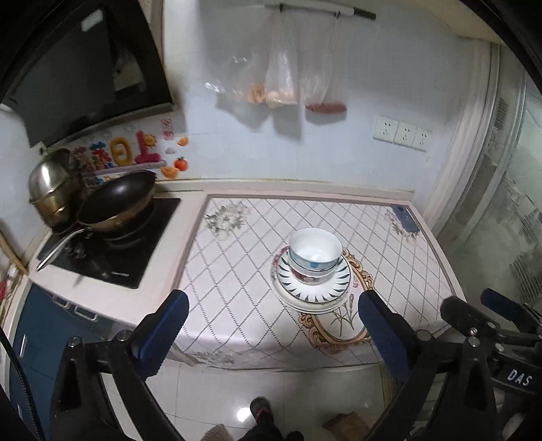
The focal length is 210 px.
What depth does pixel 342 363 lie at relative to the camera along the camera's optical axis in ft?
1.717

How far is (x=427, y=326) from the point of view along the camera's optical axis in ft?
1.317

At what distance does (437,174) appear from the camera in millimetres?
695

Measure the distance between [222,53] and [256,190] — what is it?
52.4cm

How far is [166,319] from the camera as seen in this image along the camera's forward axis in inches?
3.42

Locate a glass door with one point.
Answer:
(508,190)

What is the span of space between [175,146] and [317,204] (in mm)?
584

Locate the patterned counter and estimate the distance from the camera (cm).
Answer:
(244, 258), 56.5 cm

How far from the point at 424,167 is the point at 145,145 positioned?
1.157 m

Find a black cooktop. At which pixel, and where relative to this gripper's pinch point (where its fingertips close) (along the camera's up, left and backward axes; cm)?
(112,248), offset (-2.6, 54.3, -42.4)

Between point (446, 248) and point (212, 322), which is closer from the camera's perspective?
point (212, 322)

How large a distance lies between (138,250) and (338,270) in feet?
1.944

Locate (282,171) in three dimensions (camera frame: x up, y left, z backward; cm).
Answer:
(22.1, -3.8, -76.0)

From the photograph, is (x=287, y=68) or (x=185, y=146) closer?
(x=287, y=68)

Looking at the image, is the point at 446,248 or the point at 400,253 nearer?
the point at 400,253

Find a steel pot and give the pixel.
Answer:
(51, 190)

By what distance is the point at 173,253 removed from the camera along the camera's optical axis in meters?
0.566

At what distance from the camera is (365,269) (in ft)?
1.794

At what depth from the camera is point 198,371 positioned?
93.3cm

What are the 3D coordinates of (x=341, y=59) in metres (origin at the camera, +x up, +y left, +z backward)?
(0.504, -0.206, -0.437)

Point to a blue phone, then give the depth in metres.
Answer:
[405, 219], 0.711 metres

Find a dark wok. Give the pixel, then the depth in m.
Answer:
(119, 204), 0.627 m

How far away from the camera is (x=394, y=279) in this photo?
0.518m
